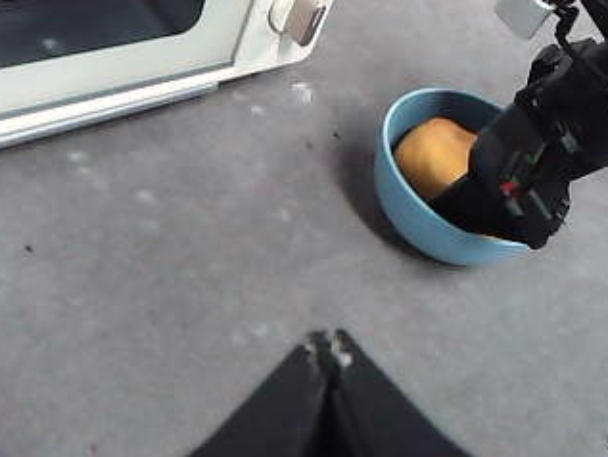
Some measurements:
**Depth estimate for the blue bowl at (417,227), please.**
The blue bowl at (417,227) sits 49.6 centimetres from the camera.

**How far into the scene is the spot at pixel (334,12), counting from the camera?**
From where the picture was taken, the spot at pixel (334,12) is about 66.1 centimetres away.

**distance from the blue bowl at (417,227) to the tan-orange potato at (432,154)?**
The 3D distance between the blue bowl at (417,227) and the tan-orange potato at (432,154) comes to 4.5 centimetres.

**Quick one: depth of the tan-orange potato at (432,154)?**
From the viewpoint of this photo, the tan-orange potato at (432,154) is 50.6 centimetres away.

**What is the depth value of the spot at pixel (150,150)?**
The spot at pixel (150,150) is at a depth of 51.4 centimetres.

**Distance of the spot at pixel (348,260) from camera < 40 centimetres? Reply YES or NO.**
NO

